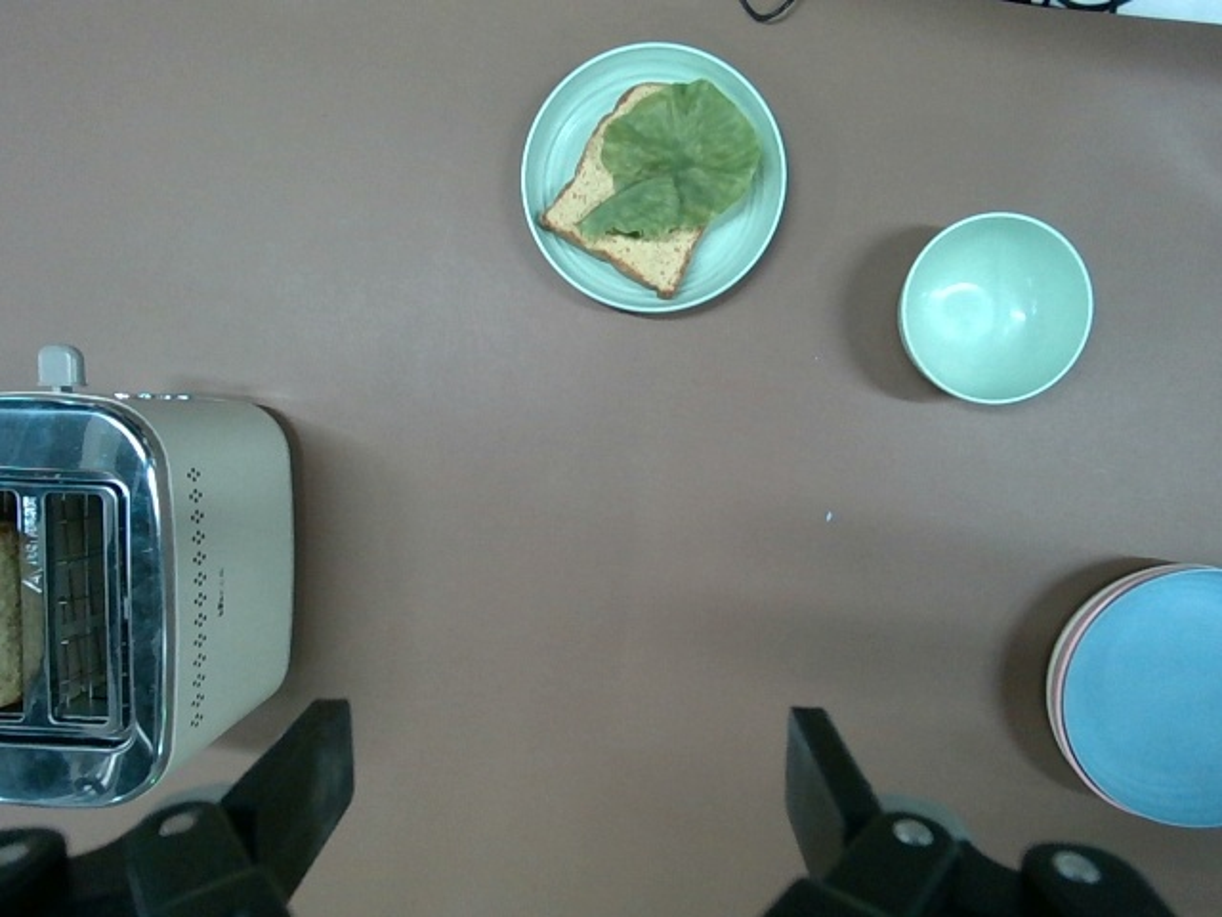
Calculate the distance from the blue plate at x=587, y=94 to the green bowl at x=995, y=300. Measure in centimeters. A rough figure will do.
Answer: 35 centimeters.
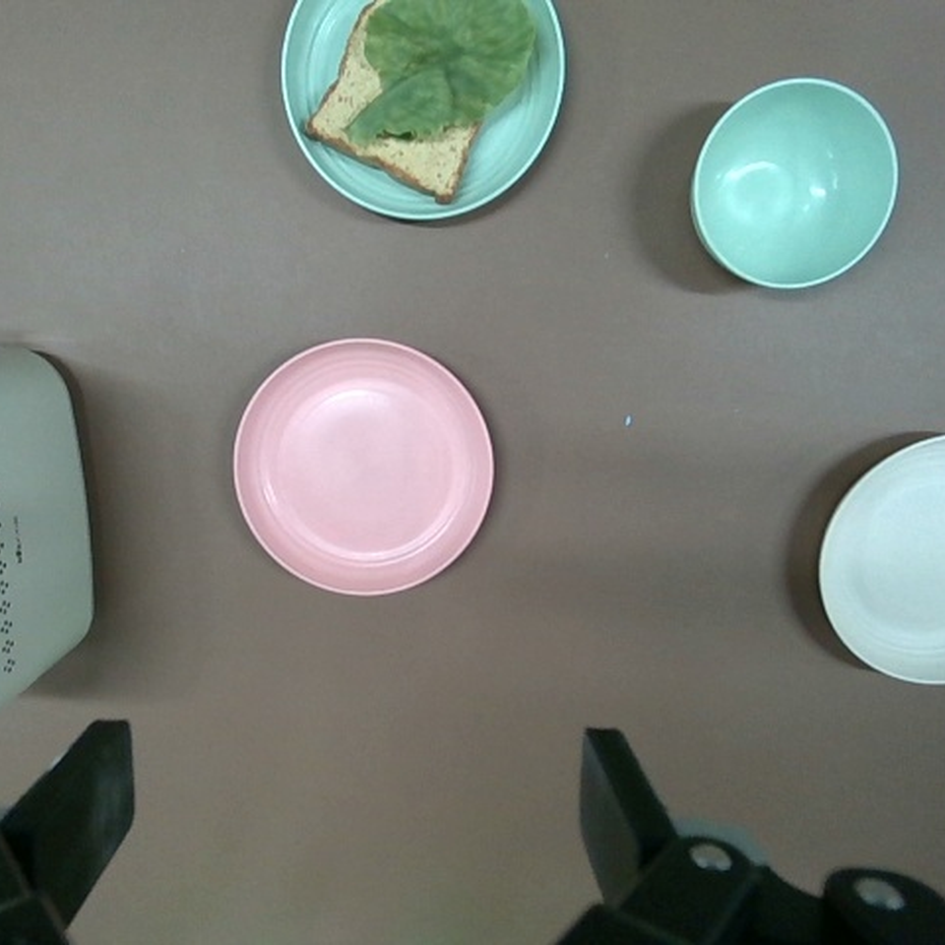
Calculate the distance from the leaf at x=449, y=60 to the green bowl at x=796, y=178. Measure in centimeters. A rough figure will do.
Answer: 26 centimeters.
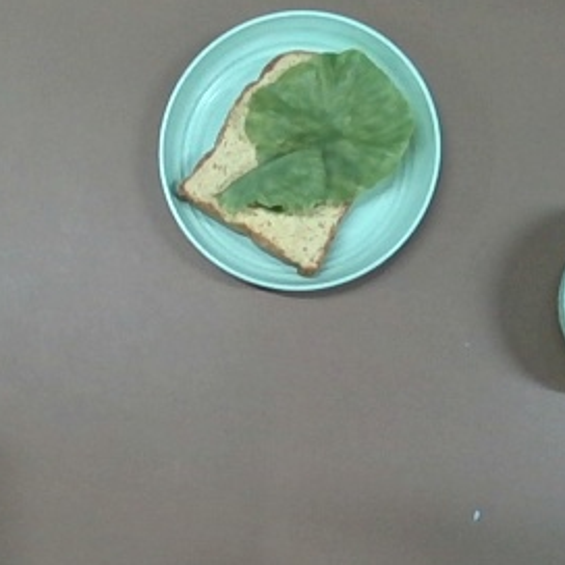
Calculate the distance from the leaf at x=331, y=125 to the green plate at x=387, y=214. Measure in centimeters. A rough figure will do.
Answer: 8 centimeters.
